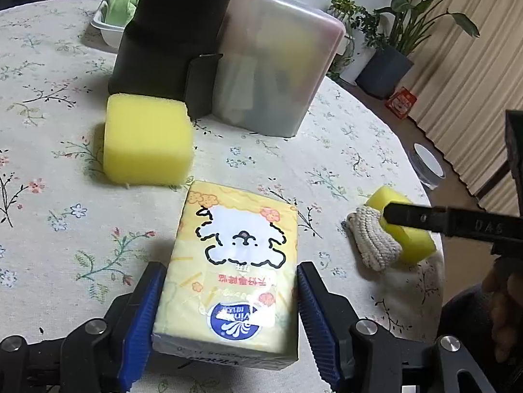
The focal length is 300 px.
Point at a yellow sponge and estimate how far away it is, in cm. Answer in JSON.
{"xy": [149, 134], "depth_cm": 17.4}
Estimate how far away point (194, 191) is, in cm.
13.1
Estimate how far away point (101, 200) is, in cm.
16.1
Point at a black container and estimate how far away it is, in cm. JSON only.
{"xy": [388, 66], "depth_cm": 224.1}
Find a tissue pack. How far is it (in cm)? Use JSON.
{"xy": [227, 304], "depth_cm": 9.8}
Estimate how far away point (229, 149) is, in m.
0.24
